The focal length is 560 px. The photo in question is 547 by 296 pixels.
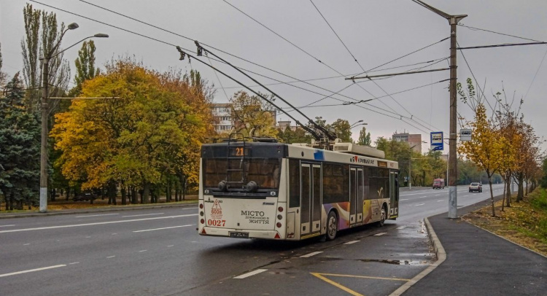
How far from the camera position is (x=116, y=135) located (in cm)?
4750

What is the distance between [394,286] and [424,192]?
66.8 metres

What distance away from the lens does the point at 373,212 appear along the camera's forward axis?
20438mm

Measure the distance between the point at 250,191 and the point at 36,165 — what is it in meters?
38.8

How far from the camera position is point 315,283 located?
9188 millimetres

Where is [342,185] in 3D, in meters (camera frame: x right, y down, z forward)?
(2.08, 1.13, 16.97)

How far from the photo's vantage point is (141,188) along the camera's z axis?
1970 inches

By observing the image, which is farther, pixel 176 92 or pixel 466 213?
pixel 176 92

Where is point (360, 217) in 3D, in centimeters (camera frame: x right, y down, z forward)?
(292, 233, 1883)

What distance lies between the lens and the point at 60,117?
47844 mm

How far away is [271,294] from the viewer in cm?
825

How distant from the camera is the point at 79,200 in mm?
72250

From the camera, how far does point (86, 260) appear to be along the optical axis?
11453mm

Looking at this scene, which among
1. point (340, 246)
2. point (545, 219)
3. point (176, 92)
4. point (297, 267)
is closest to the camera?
point (297, 267)

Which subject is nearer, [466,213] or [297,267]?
[297,267]

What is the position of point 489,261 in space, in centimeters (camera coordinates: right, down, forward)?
(431, 227, 1127)

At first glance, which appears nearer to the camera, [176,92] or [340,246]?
[340,246]

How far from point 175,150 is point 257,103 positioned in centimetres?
1431

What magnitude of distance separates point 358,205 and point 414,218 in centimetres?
1025

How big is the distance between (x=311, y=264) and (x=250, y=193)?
2.81 meters

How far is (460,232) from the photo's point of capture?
17234mm

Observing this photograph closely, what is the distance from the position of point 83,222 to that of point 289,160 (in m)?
10.9

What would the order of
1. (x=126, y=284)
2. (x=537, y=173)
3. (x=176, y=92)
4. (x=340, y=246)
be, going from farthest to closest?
1. (x=537, y=173)
2. (x=176, y=92)
3. (x=340, y=246)
4. (x=126, y=284)
